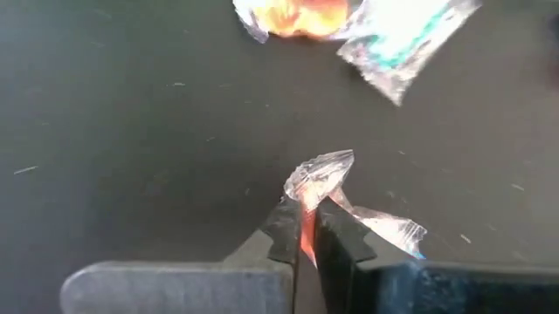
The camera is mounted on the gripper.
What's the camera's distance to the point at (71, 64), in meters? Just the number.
0.104
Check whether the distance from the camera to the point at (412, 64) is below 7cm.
nope
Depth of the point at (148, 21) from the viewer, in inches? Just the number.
4.4
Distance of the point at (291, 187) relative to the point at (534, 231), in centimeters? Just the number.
16.6
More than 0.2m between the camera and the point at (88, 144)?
nope
